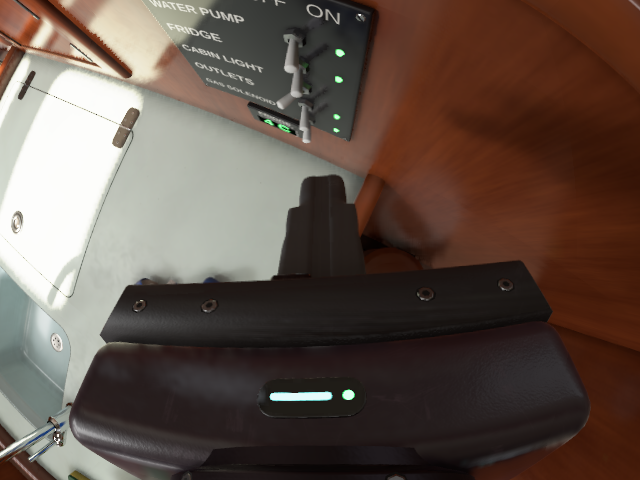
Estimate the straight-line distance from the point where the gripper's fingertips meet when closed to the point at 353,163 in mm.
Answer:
310

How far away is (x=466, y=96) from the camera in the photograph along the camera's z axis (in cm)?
18.1

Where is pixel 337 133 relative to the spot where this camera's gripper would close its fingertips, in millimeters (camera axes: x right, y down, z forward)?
(17, -94, 187)

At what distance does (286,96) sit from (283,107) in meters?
0.01

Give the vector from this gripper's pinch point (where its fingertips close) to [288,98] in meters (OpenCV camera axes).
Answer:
(-0.029, -0.098, 0.100)

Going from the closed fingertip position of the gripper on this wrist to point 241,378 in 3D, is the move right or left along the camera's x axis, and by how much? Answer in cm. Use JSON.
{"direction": "left", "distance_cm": 1.7}

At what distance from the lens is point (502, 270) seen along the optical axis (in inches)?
2.89

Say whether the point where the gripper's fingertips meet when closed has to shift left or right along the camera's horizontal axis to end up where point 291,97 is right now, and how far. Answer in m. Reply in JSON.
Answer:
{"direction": "left", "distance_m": 0.026}

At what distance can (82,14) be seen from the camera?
25.6 cm

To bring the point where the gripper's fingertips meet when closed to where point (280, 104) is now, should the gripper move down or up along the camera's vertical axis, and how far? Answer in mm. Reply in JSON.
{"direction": "up", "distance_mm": 92}

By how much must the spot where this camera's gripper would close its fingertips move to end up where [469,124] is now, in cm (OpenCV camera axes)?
(10.7, -6.1, 4.9)

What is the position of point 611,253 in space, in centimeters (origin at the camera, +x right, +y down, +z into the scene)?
(31.2, 1.4, 25.2)

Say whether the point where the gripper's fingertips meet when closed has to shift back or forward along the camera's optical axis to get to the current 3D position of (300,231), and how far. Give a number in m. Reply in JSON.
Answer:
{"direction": "back", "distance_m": 0.044}

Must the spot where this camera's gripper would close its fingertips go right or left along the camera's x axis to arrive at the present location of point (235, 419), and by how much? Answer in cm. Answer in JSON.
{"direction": "left", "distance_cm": 1.7}

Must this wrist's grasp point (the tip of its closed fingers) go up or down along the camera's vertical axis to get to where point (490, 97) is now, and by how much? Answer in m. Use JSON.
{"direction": "up", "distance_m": 0.064}

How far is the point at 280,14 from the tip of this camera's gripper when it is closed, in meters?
0.12

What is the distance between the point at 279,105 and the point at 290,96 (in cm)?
1.2

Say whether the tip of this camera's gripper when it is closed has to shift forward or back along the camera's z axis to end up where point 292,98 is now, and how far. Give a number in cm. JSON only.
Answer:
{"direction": "forward", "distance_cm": 10.2}

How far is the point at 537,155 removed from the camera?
19.5cm
